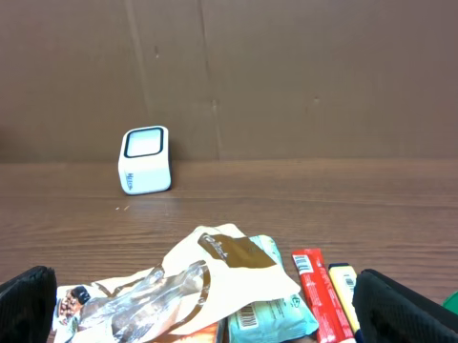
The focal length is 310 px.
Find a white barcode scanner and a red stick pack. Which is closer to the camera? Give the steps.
White barcode scanner: pixel (145, 175), depth ≈ 54.6 cm
Red stick pack: pixel (321, 296), depth ≈ 29.7 cm
Compare the depths: 29.7 < 54.6
Answer: red stick pack
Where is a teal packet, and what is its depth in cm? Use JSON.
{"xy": [277, 320], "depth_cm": 26.6}
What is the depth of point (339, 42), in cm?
50.9
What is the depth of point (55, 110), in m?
0.734
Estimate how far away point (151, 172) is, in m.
0.544
